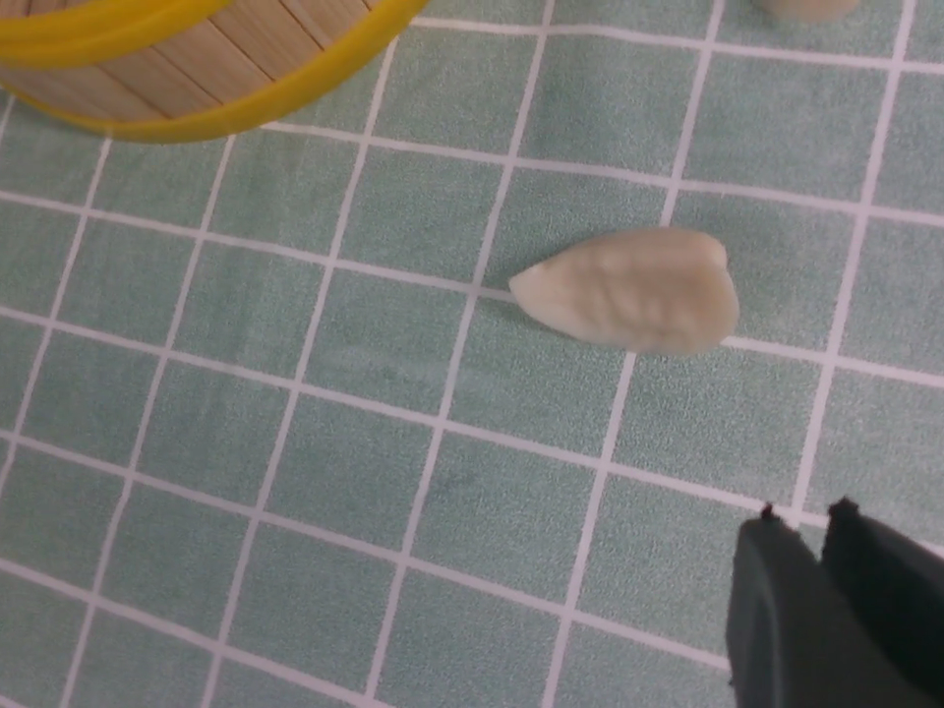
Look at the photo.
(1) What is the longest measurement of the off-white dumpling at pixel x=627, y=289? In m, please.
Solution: It measures roughly 0.059 m.
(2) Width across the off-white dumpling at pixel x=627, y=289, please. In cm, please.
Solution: It's about 3.2 cm across.
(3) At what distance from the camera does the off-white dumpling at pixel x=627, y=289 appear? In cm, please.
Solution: 22.8 cm, roughly.
